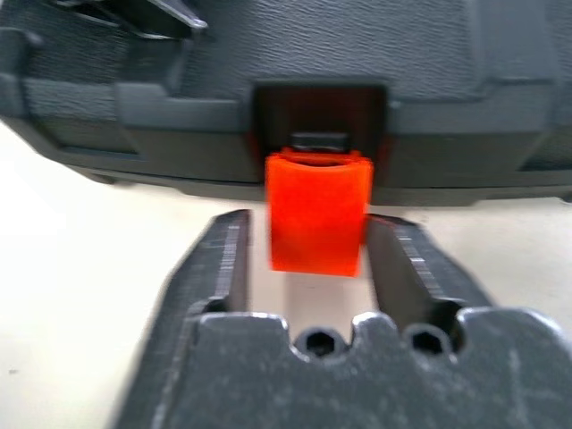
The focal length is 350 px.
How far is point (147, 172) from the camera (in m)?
0.119
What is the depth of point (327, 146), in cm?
9.8
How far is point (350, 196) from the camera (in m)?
0.103
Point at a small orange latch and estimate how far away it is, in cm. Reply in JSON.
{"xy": [317, 210], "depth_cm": 10.7}
